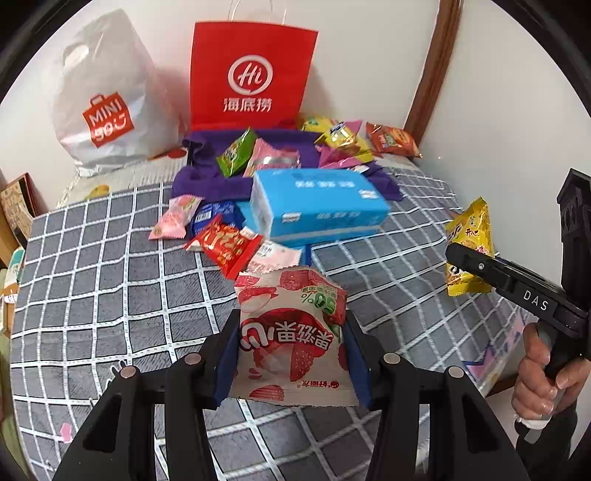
From where the picture was taken, pixel (400, 88) is about 51.1 centimeters away.
The depth of pixel (324, 229) is 25.2 centimeters.
Seen from the camera, of pixel (457, 340) and pixel (418, 393) the further one is pixel (457, 340).
The distance between the lens and pixel (349, 101) is 52.2 centimeters.
Between pixel (437, 97) and pixel (365, 284), the one closer to the camera is pixel (365, 284).
